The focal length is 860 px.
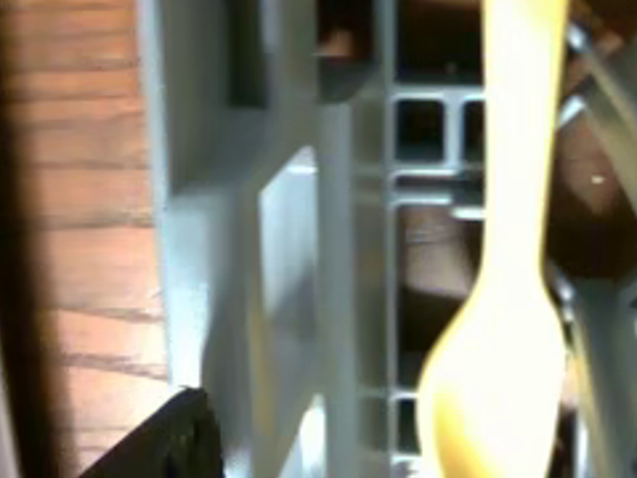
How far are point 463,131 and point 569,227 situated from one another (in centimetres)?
3.5

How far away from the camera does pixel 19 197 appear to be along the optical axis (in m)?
0.21

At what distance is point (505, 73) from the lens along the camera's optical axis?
13.9 centimetres

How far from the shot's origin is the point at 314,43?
0.402 feet

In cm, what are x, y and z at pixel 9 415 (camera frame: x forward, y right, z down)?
(23.4, -7.7, 4.4)

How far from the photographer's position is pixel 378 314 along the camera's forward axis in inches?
6.95

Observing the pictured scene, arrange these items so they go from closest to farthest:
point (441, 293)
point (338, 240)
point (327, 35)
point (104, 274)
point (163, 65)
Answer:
point (163, 65)
point (338, 240)
point (327, 35)
point (441, 293)
point (104, 274)

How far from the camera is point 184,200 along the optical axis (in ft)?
0.31

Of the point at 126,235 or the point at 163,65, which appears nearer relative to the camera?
the point at 163,65

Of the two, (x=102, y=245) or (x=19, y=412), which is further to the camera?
(x=19, y=412)

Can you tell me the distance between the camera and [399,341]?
196 millimetres

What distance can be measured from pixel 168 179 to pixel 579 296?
0.12 m

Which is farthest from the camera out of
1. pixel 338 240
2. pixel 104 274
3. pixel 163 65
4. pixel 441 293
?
pixel 104 274

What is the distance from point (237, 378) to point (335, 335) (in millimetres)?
40

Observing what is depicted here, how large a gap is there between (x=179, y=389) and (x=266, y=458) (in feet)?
0.06

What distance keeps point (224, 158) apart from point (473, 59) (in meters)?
0.09

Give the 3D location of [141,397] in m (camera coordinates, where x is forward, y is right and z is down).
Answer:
(0.227, -0.043, 0.039)

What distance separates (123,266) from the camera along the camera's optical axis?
214mm

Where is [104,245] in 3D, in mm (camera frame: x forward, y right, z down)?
(213, -50, 1)

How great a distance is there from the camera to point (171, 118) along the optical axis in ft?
0.30

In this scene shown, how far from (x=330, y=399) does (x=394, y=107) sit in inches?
2.37

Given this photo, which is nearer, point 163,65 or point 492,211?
point 163,65

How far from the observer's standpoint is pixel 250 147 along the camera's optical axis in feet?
0.34
